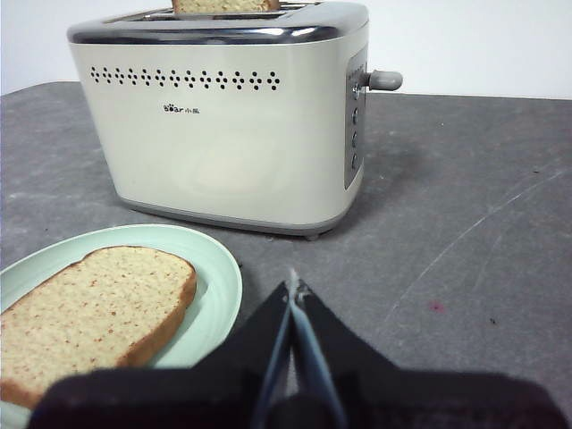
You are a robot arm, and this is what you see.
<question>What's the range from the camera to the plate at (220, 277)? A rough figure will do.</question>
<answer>Around 316 millimeters.</answer>
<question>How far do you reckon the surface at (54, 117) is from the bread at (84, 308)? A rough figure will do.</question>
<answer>Close to 583 millimeters.</answer>
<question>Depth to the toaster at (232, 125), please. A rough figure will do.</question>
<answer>315 millimeters, roughly.</answer>
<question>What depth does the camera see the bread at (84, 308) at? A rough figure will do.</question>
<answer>It's 275 millimeters away.</answer>
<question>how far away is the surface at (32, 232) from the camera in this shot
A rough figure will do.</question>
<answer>It's 405 millimeters away.</answer>
